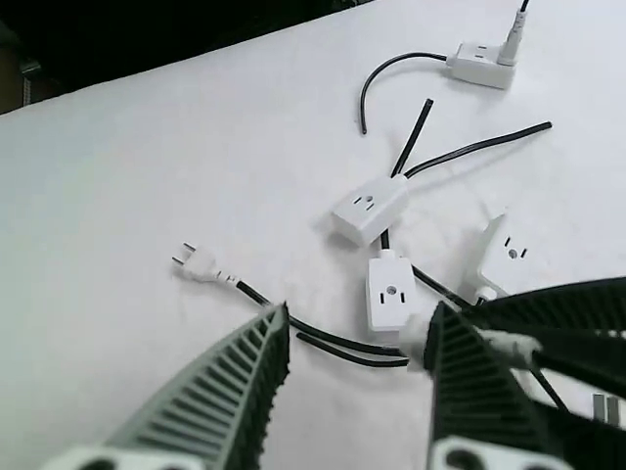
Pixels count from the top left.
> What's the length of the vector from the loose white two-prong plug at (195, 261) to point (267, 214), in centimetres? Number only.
5.2
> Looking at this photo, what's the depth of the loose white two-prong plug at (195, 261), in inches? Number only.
10.5
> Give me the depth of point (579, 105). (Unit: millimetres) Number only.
296
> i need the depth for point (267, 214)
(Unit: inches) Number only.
11.0
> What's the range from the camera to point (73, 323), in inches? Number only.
10.3
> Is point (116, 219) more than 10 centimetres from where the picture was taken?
yes
